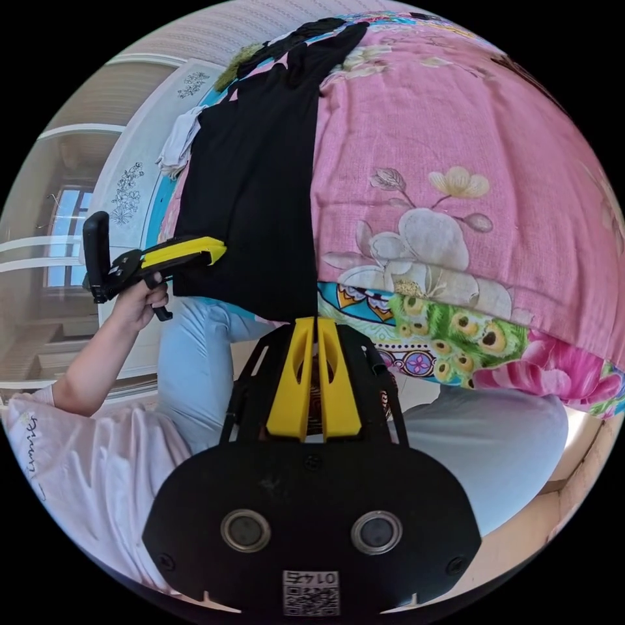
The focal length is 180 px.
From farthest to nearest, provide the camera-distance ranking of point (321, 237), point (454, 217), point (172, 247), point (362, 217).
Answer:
point (172, 247)
point (321, 237)
point (362, 217)
point (454, 217)

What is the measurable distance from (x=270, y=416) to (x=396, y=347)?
131mm

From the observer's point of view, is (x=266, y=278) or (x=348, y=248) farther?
(x=266, y=278)

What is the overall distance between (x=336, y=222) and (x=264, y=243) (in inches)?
3.42

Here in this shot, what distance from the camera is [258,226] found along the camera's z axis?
18.2 centimetres

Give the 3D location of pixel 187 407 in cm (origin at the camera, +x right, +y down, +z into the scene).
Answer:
(-22.3, 15.8, 25.9)

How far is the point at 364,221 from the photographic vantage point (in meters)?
0.118

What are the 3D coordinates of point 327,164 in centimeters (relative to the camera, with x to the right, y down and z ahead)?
(1.4, -13.7, 12.8)

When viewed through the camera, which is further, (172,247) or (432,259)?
(172,247)

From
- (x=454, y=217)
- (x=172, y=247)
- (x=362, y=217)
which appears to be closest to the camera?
(x=454, y=217)

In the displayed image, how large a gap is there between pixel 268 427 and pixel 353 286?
0.376 feet

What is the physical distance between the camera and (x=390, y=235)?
0.362ft

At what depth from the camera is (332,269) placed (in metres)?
0.144

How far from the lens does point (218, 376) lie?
333mm

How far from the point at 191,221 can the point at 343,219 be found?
13.54 inches

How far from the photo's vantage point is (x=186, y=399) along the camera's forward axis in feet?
0.885

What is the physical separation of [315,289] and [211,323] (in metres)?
0.342

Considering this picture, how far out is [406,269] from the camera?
115mm

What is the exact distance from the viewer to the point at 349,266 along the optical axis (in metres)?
0.136

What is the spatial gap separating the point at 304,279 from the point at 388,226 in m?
0.085

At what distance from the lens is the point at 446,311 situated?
0.110 metres

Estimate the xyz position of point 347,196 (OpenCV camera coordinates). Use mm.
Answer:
(27, -93, 121)

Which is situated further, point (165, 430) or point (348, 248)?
point (165, 430)
